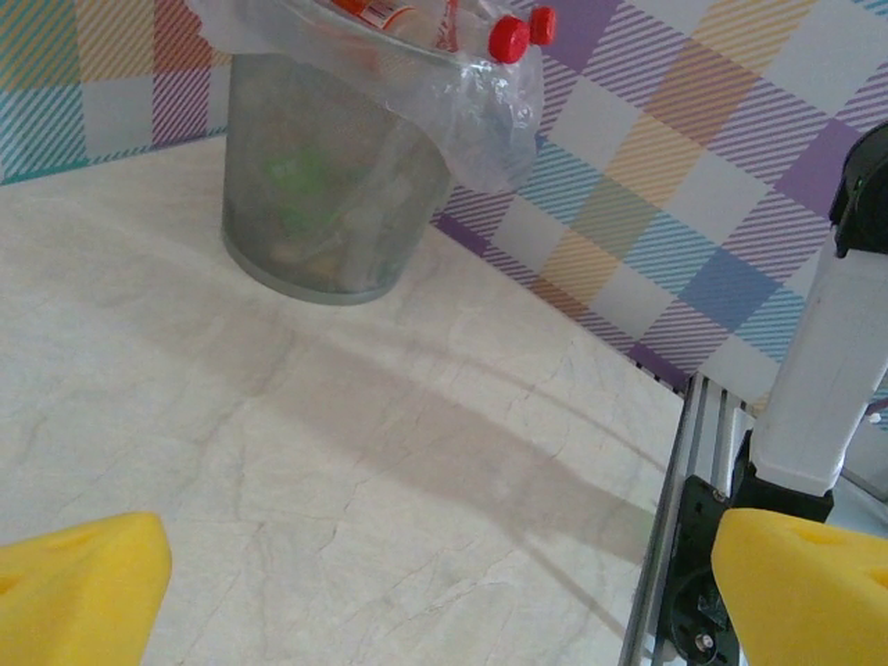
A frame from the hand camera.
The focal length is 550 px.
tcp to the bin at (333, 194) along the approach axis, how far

425 millimeters

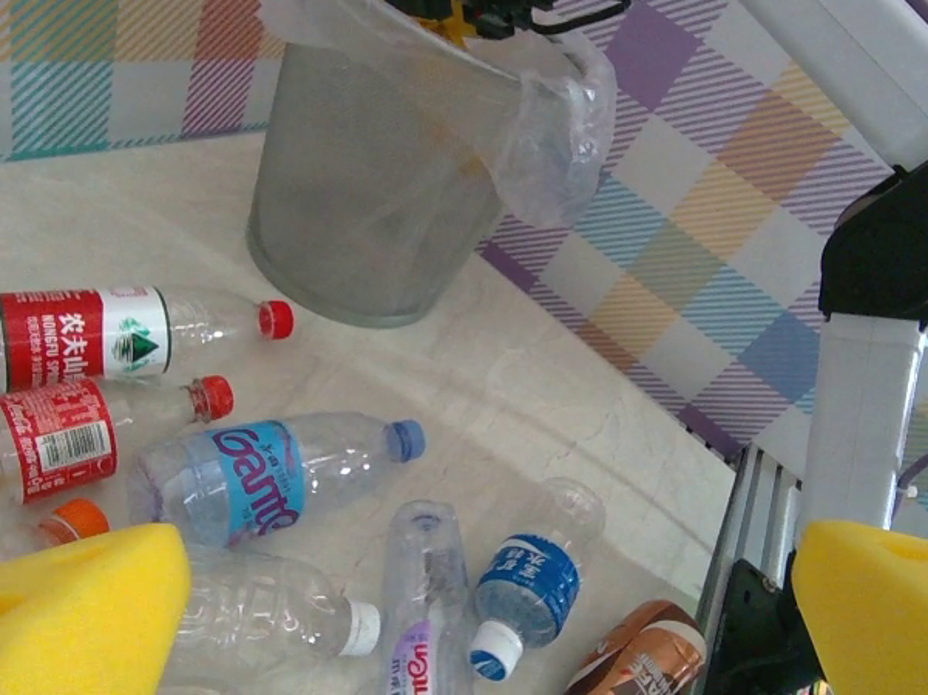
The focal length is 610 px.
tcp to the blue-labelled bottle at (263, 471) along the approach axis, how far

214 millimeters

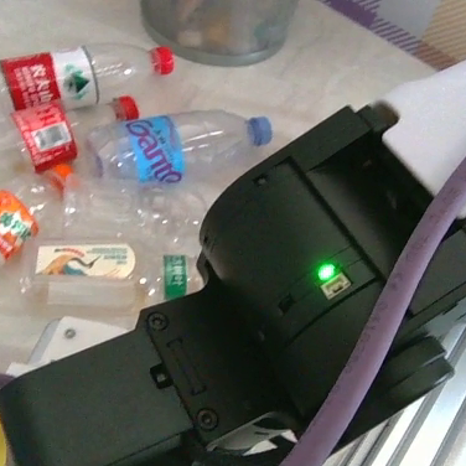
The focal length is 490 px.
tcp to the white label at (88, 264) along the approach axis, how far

277 millimeters

